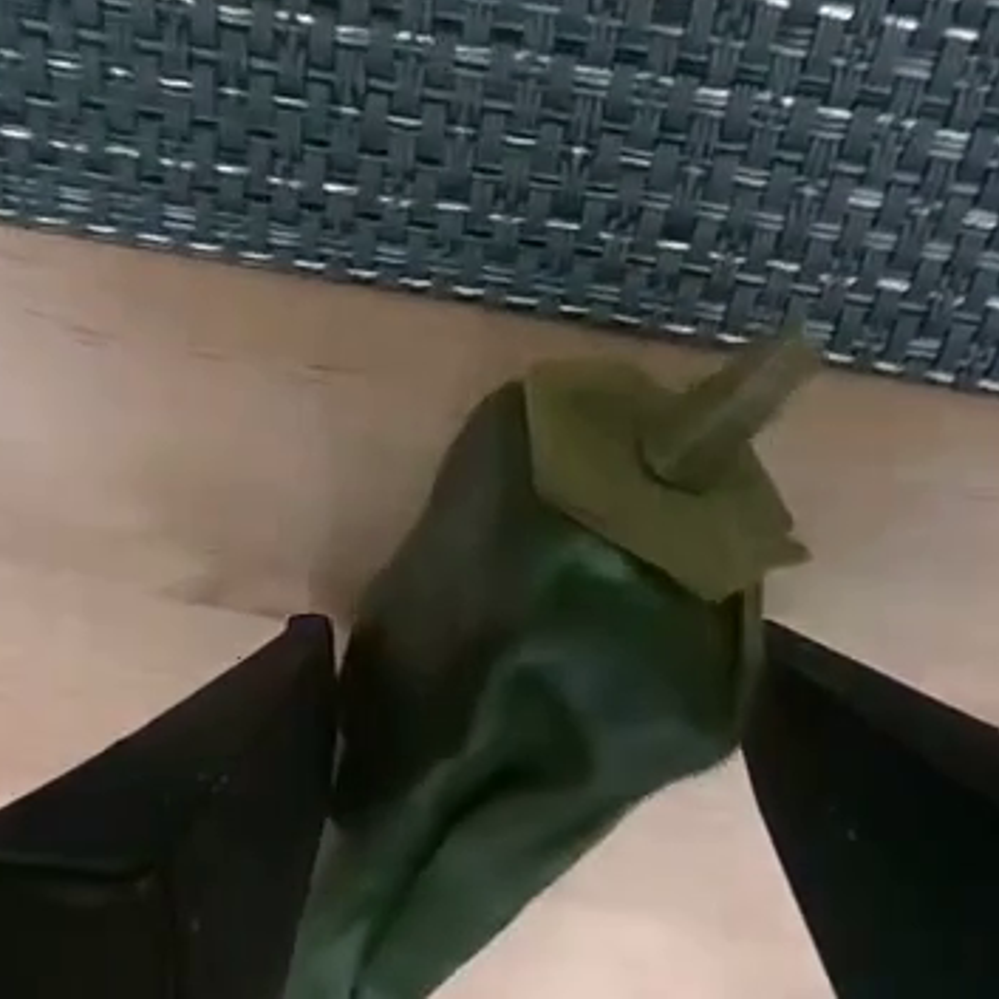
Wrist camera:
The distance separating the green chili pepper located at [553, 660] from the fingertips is 2.7 centimetres.
